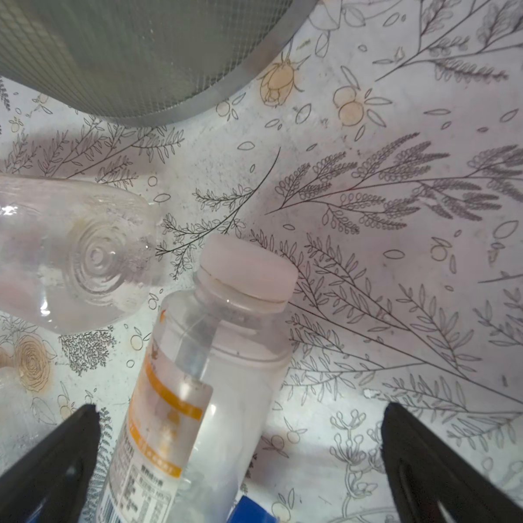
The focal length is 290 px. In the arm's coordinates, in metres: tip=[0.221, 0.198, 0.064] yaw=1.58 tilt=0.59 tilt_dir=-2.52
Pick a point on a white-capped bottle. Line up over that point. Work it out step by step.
White-capped bottle: at (212, 362)
Going straight down, the gripper lands at: (284, 365)
Error right in the image ~ -0.013 m
Error up in the image ~ 0.016 m
Image right, in the arm's axes = (cos(yaw), sin(yaw)) = (cos(1.58), sin(1.58)) = (-0.009, 1.000)
Image up, in the arm's axes = (-sin(yaw), cos(yaw)) = (-1.000, -0.009)
Move = error right * image right + error up * image up = -0.013 * (-0.009, 1.000) + 0.016 * (-1.000, -0.009) = (-0.016, -0.013) m
Target = tip + move = (0.221, 0.198) + (-0.016, -0.013) = (0.205, 0.185) m
Distance to move = sqrt((-0.016)**2 + (-0.013)**2) = 0.021 m
Lined up to begin with (within 0.02 m)? 0.021 >= 0.02, so no
